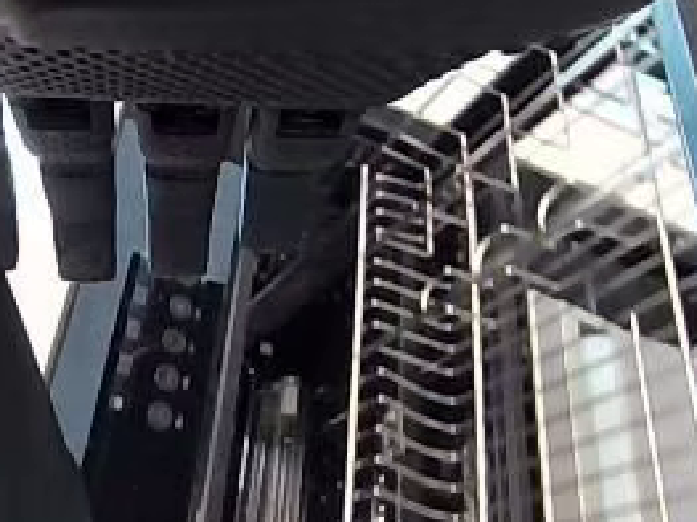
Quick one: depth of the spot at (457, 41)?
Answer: 0.073m
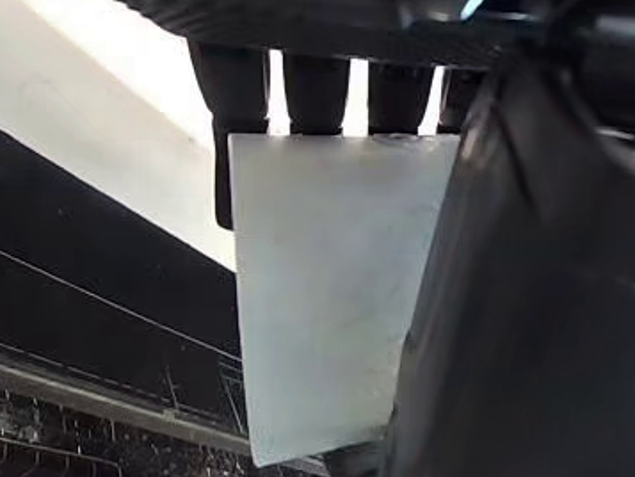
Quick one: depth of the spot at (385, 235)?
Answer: 0.113m
